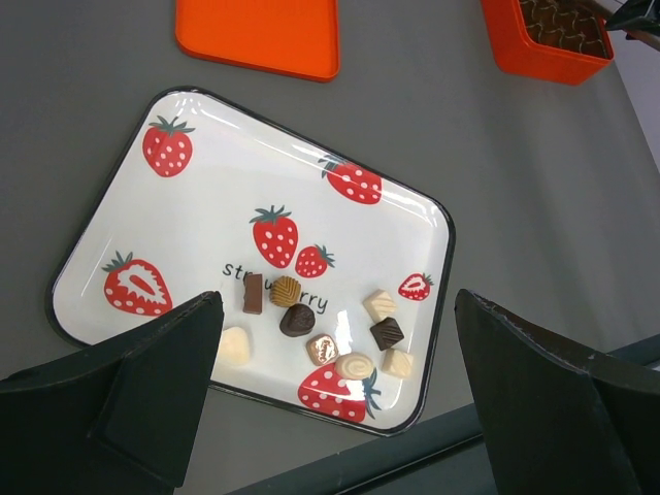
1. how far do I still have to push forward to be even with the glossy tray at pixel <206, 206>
19.8cm in the pointing direction.
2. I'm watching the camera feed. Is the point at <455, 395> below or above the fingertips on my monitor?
The point at <455, 395> appears below the fingertips in the image.
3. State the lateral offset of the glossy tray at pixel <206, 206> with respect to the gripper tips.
For the glossy tray at pixel <206, 206>: 12.7cm left.
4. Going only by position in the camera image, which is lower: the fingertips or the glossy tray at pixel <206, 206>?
In the camera image, the fingertips appear lower than the glossy tray at pixel <206, 206>.
